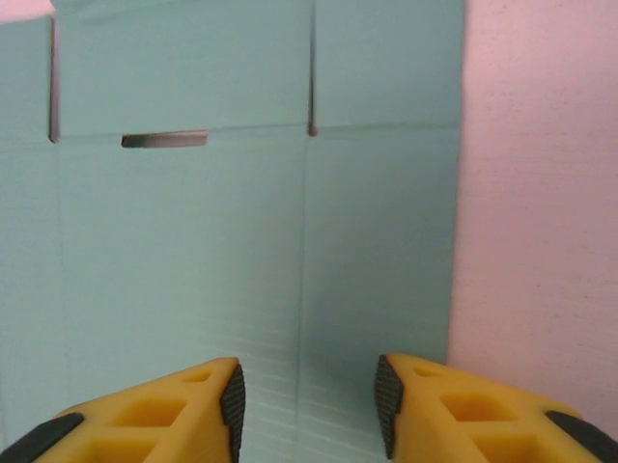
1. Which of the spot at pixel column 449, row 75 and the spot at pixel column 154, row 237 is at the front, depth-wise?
Pretty sure it's the spot at pixel column 449, row 75.
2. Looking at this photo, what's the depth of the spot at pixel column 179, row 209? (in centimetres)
Maybe 13.1 cm.
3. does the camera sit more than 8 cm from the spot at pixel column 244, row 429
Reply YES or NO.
YES
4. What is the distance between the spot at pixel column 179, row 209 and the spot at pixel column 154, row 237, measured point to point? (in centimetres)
1.6 cm or so.
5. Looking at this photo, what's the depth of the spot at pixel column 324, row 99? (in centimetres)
Roughly 10.5 cm from the viewpoint.
